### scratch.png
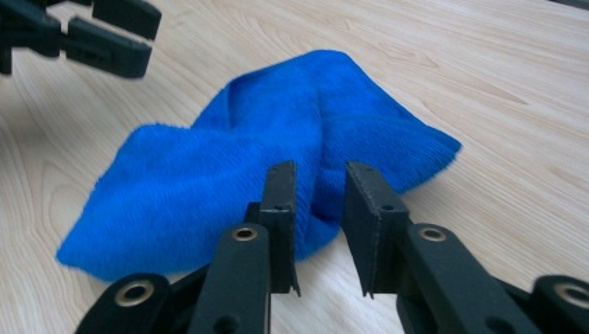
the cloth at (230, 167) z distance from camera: 14 cm
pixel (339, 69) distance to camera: 25 cm
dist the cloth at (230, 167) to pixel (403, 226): 9 cm
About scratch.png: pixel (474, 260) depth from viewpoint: 6 cm
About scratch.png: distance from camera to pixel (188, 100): 25 cm
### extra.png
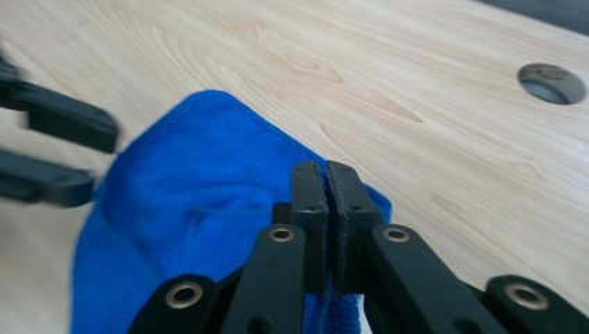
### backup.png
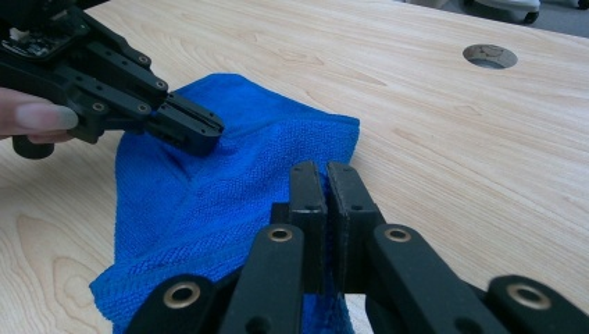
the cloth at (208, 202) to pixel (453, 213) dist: 16 cm
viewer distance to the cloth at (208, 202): 19 cm
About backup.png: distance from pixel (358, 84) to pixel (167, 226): 21 cm
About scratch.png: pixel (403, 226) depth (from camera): 7 cm
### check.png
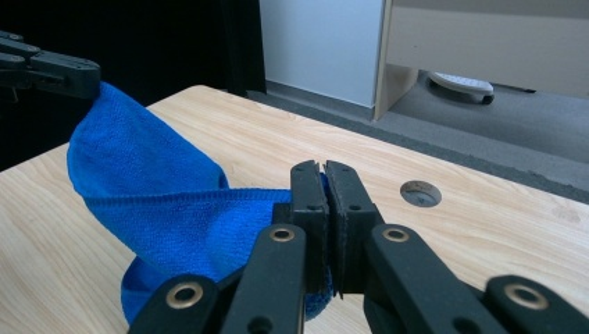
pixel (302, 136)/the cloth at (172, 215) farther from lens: pixel (302, 136)
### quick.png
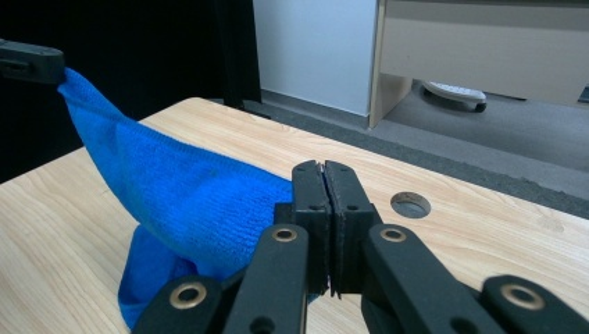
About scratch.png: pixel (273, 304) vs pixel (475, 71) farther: pixel (475, 71)
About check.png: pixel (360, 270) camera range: 8 cm
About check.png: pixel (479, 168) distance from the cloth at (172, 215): 142 cm
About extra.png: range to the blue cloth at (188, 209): 18 cm
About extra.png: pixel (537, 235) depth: 18 cm
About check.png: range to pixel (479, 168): 128 cm
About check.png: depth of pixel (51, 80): 21 cm
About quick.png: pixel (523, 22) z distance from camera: 108 cm
